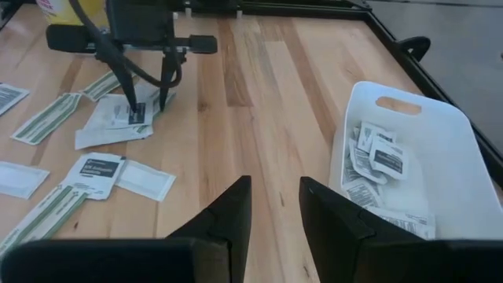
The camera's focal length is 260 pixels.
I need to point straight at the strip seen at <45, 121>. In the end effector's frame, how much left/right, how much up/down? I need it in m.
0.272 meters to the left, then 0.032 meters down.
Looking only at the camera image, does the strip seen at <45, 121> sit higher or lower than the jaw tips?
Higher.
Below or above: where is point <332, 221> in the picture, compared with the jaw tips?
Below.
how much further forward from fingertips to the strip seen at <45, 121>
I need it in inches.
8.2 inches.
